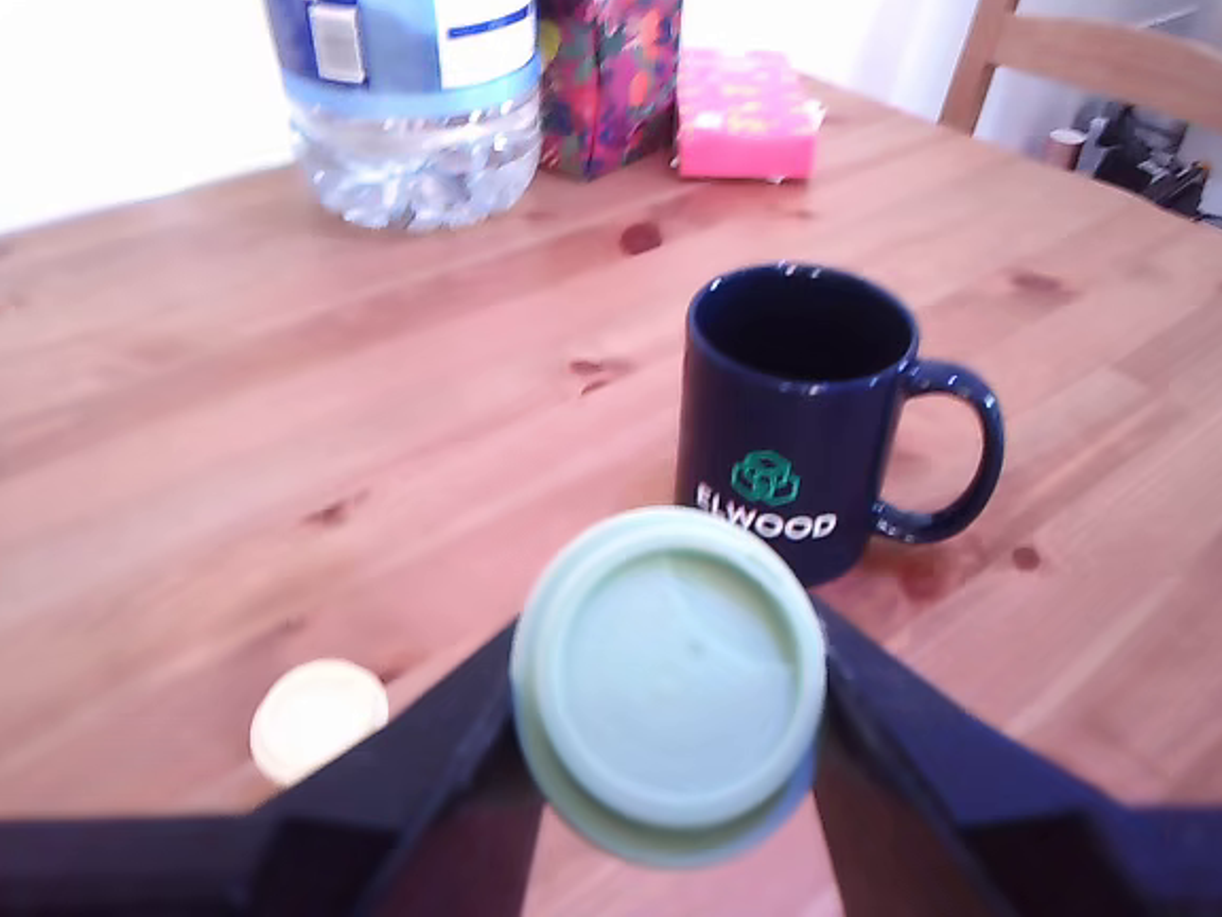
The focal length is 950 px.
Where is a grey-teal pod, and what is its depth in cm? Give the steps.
Location: (669, 686)
Edges: (512, 687), (824, 687)
Size in the image = 824 - 512 = 312 px
Actual size ≈ 3.3 cm
Distance from the camera = focal length × actual size / size in the image = 950 × 3.3 / 312 = 10.0 cm
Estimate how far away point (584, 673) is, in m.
0.099
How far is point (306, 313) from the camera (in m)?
0.510
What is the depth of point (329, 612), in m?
0.354
